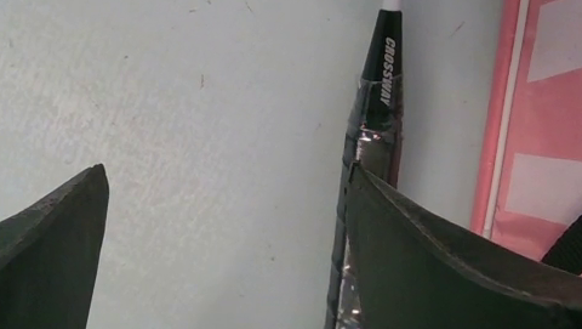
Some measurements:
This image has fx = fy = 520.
The distance between the lens and point x=580, y=238 is 21.9cm.
Point x=512, y=129 appears at a camera distance of 22.8cm.
The range from the camera to point x=89, y=21 is 23.8cm.
Depth-wise, of point x=238, y=248 and point x=195, y=28, the nearer is point x=195, y=28.
